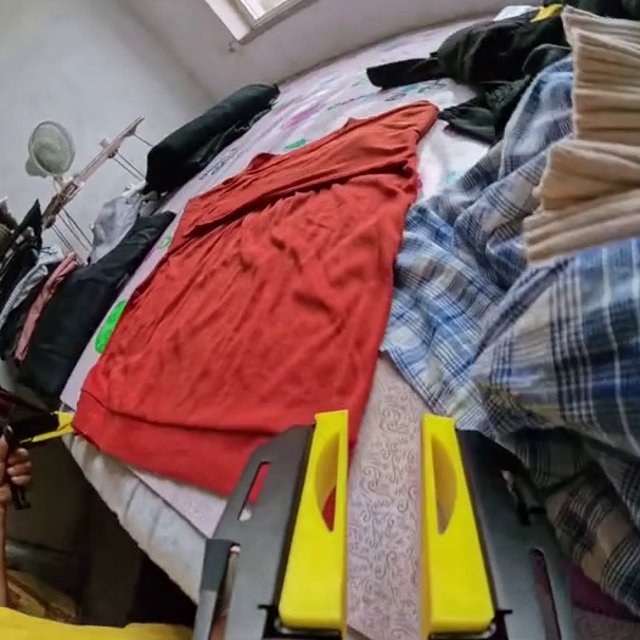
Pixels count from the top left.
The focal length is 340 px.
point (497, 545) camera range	55 mm
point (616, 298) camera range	69 mm
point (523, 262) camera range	167 mm
